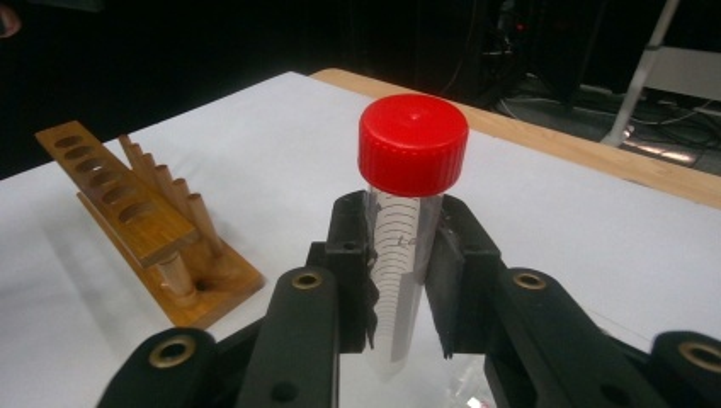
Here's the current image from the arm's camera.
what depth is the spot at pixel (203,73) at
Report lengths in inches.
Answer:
About 43.1 inches.
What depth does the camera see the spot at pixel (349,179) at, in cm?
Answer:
About 40.0 centimetres.
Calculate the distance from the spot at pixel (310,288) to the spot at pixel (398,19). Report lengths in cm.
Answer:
About 162.0 centimetres.
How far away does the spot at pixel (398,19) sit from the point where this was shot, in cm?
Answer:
About 148.6 centimetres.
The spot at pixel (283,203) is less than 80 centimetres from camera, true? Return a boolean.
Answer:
True
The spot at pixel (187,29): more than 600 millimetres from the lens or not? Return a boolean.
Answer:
True
